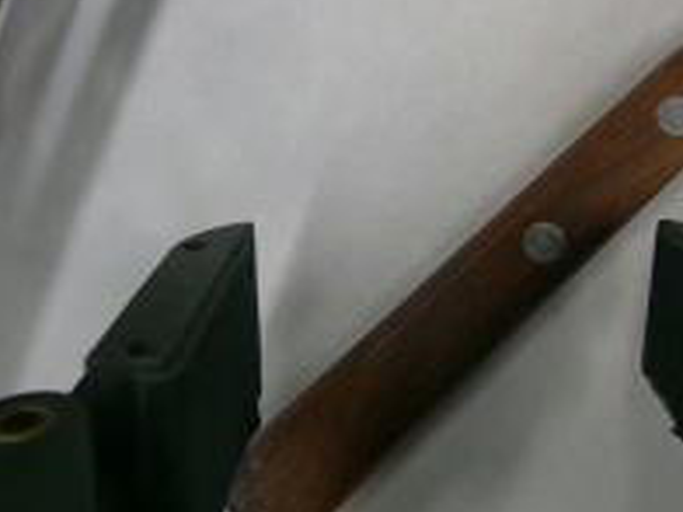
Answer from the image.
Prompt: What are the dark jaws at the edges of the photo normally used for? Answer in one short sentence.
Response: They are normally used for gripping and holding objects.

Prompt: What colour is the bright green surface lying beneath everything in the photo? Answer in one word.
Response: White

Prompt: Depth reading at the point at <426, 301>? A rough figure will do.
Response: 11 cm

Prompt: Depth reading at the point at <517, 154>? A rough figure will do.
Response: 12 cm

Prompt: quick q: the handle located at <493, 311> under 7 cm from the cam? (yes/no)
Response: no

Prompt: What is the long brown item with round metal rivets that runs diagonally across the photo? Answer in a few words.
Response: A wooden handle

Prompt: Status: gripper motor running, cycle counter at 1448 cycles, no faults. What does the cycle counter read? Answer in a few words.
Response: 1448 cycles

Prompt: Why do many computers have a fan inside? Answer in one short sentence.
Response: The fan moves air to keep the components from overheating.

